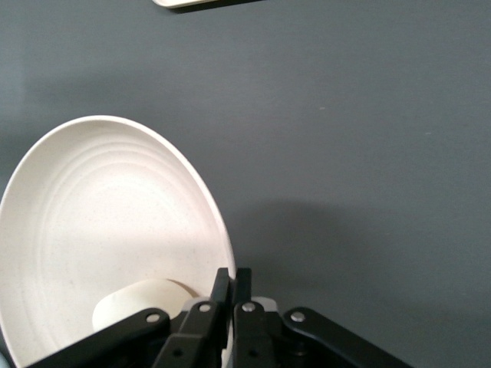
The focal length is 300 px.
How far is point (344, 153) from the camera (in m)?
0.319
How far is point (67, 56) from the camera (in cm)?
44.4
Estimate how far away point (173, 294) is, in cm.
18.4
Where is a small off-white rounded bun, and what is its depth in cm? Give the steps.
Pixel: (166, 295)
Opposite edges: (94, 309), (190, 293)
Span in pixels = √((190 - 94)² + (309 - 293)²) = 97 px
Real span ≈ 6.4 cm
Depth = focal length × real span / span in pixels = 300 × 6.4 / 97 = 19.8 cm
